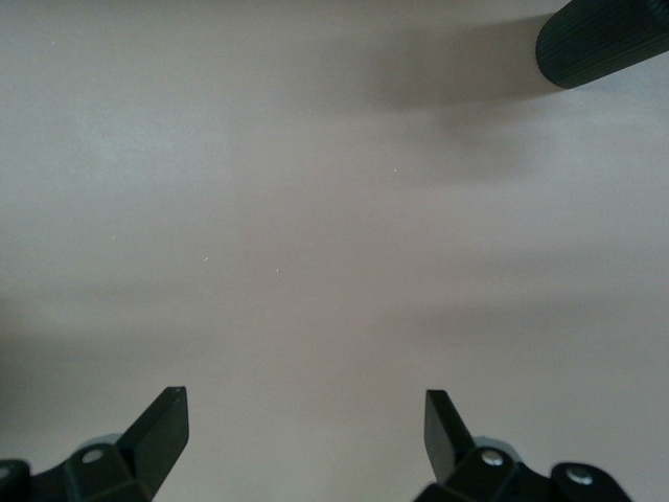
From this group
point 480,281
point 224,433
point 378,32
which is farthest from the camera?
point 224,433

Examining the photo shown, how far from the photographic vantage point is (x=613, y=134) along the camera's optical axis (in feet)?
1.75

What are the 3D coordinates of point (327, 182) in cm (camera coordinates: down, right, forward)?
(-9.4, -1.3, 54.4)

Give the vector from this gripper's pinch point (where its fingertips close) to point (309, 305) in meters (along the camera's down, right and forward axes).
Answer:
(0.015, -0.028, 0.408)

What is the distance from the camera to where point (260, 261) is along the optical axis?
56.1 centimetres

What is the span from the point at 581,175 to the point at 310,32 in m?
0.41

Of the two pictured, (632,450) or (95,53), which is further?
(632,450)

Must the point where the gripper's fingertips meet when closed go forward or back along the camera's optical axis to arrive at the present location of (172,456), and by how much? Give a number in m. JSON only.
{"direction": "back", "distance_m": 0.028}

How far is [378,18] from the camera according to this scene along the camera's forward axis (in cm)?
51.0

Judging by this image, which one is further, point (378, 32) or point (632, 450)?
point (632, 450)

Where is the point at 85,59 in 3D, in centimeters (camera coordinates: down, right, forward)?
(-25.0, -32.5, 51.6)

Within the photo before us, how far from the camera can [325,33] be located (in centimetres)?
51.3

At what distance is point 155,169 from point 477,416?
58.0cm

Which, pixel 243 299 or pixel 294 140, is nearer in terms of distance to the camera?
pixel 294 140

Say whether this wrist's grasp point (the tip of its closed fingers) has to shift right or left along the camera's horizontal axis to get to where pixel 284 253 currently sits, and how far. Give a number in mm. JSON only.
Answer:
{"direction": "left", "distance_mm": 61}

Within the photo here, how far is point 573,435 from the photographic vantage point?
23.90 inches

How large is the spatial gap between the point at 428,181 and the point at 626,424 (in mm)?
477

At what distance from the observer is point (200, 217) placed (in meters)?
0.55

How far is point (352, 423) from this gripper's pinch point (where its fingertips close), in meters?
0.48

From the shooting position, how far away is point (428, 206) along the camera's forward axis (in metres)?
0.55

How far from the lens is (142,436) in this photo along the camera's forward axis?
0.12 metres

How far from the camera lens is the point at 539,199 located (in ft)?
1.80

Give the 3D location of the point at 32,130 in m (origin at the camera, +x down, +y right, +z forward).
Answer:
(-0.162, -0.403, 0.530)

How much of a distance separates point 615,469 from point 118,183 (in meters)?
0.84

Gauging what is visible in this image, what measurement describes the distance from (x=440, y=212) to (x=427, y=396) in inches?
16.91

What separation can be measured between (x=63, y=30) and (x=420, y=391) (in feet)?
2.24

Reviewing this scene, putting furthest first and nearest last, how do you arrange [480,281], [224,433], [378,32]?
1. [224,433]
2. [480,281]
3. [378,32]
